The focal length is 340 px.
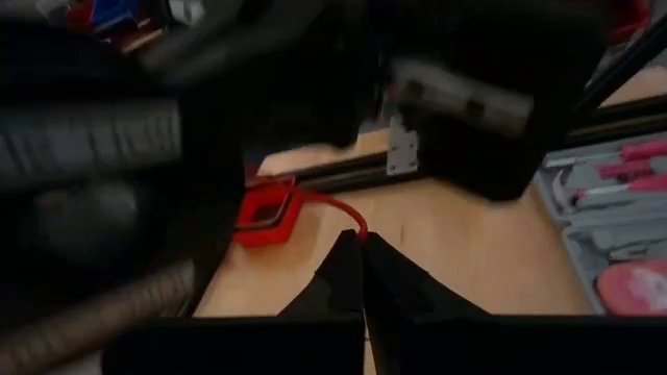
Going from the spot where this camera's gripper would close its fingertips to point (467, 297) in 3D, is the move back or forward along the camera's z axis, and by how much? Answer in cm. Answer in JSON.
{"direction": "forward", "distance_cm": 24.9}

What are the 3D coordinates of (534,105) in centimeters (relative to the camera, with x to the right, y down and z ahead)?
(5.5, -2.4, 9.3)

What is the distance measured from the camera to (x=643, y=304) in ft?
0.89

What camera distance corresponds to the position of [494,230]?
16.19 inches

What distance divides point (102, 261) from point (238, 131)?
2.02 inches

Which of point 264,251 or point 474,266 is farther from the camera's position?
point 264,251

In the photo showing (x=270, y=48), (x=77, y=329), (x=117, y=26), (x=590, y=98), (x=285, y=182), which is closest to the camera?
(x=77, y=329)

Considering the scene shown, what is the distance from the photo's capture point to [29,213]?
0.167 feet

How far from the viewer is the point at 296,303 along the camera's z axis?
0.06 meters

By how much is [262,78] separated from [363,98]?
0.115 ft

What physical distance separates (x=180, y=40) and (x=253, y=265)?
46.5 centimetres

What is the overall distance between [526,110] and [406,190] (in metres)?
0.44

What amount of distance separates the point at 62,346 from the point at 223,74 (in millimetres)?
69

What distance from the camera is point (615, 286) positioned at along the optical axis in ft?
0.95

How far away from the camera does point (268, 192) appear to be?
60.1cm

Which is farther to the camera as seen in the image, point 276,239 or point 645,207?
point 276,239

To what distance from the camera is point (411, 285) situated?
0.229 ft

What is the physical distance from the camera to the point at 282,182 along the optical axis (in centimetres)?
58.7

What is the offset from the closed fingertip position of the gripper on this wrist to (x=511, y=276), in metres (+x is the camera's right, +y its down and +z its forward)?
(0.178, 0.073, 0.250)

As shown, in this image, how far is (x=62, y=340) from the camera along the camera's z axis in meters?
0.06

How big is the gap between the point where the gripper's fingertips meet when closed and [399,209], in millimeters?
398

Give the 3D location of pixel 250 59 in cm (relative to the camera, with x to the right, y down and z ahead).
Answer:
(-2.3, -3.6, 9.3)

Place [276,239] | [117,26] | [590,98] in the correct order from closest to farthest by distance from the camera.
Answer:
[590,98] → [276,239] → [117,26]

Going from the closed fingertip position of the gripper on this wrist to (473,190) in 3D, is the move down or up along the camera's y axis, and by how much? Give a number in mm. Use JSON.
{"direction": "up", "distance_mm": 19}

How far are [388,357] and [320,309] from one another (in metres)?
0.03

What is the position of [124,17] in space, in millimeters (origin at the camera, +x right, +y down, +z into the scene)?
(-2478, -2035, 3917)
